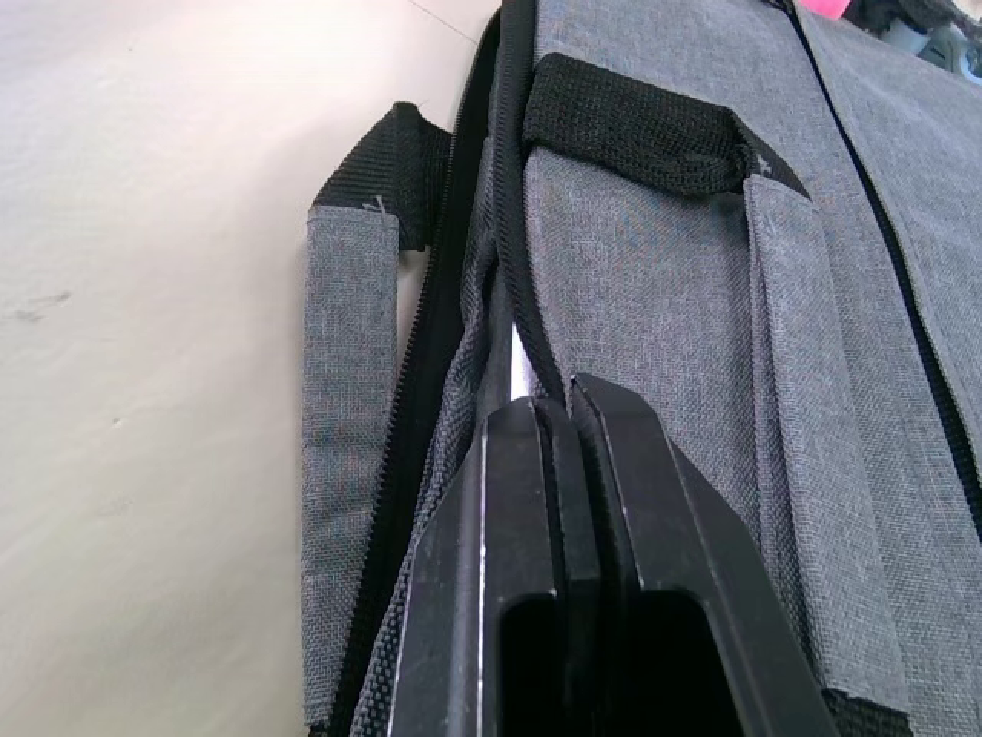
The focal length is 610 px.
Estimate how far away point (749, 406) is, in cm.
10.8
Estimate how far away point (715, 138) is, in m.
0.14
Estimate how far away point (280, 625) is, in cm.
9.1
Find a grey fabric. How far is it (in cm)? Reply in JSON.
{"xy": [353, 244], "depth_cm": 11.5}
